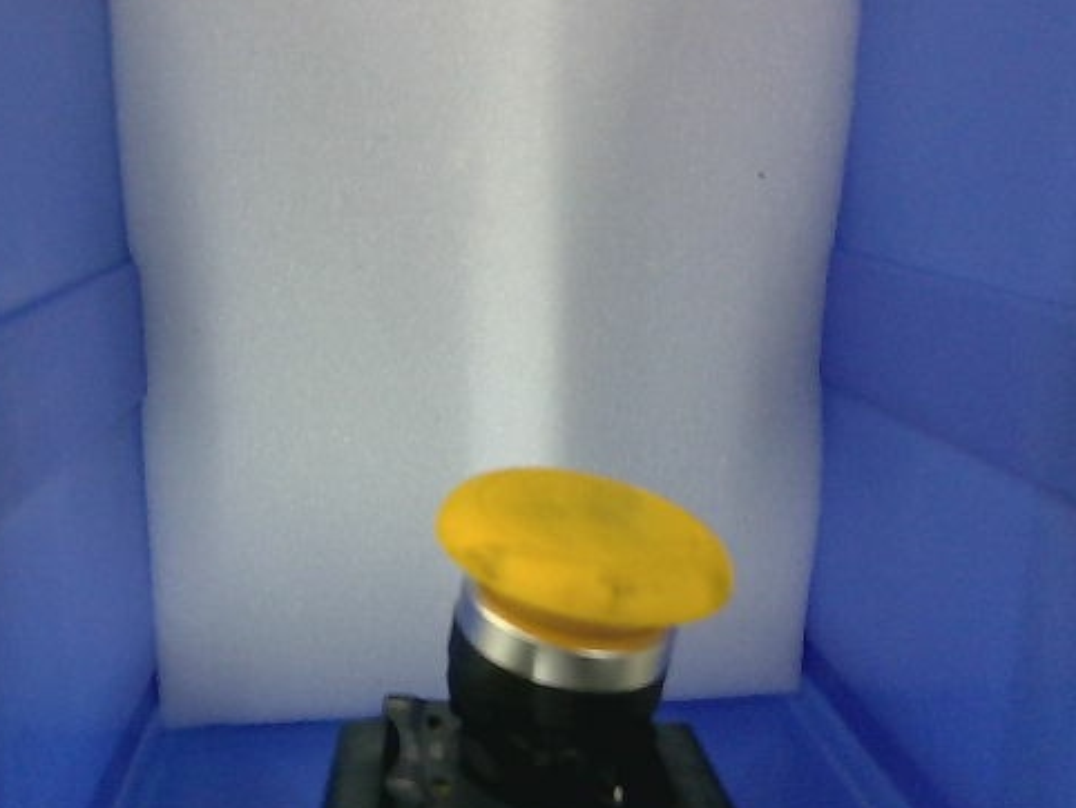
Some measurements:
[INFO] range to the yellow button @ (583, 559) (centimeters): 14
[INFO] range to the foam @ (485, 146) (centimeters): 25
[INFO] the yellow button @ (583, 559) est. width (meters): 0.04
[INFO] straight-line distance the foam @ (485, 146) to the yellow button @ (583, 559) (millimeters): 136
